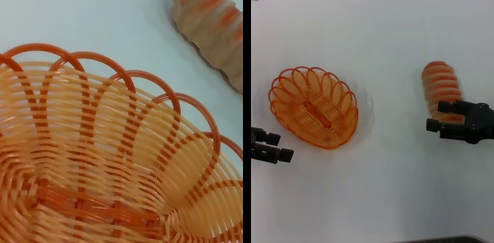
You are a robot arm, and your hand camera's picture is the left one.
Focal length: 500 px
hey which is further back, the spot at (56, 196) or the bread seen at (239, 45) the bread seen at (239, 45)
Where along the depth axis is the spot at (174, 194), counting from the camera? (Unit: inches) 10.2 inches
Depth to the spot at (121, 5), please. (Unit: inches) 15.1 inches
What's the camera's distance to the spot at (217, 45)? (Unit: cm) 38.5 centimeters
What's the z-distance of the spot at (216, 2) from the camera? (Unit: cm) 38.7 centimeters
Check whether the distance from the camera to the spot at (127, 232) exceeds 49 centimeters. no
